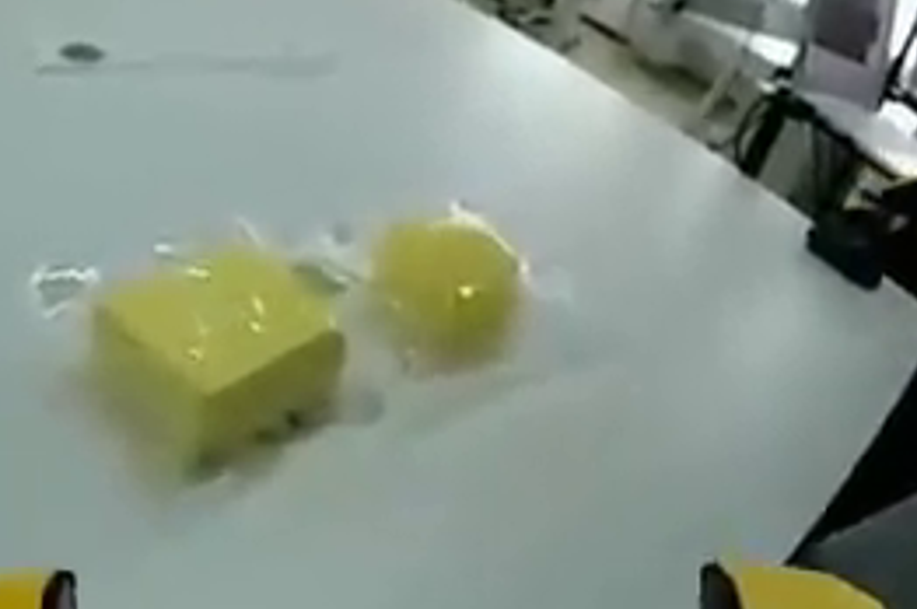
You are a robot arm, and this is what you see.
(1) I'd like the distance from the camera to the square block @ [211, 355]. Report lengths in mm.
Solution: 276
(2) Checking: how far is the round block @ [446, 288] from my camera right now, in mm?
Solution: 374
(3) Can you tell whether the square block @ [211, 355] is broader than 200 mm? (yes/no)
Solution: no
(4) Can you measure the square block @ [211, 355] to the round block @ [446, 288], in mm?
Solution: 139
